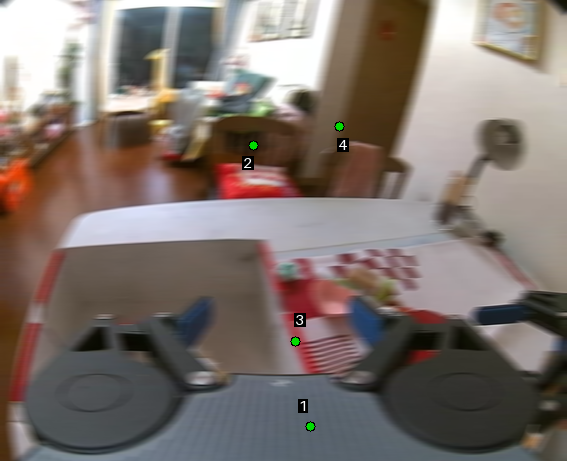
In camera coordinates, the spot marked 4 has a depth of 2173 millimetres.
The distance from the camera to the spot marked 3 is 233 millimetres.
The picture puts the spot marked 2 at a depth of 1770 millimetres.
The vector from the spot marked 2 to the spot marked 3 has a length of 1715 millimetres.
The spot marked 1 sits 42 millimetres from the camera.
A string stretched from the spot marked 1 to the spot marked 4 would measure 2415 millimetres.
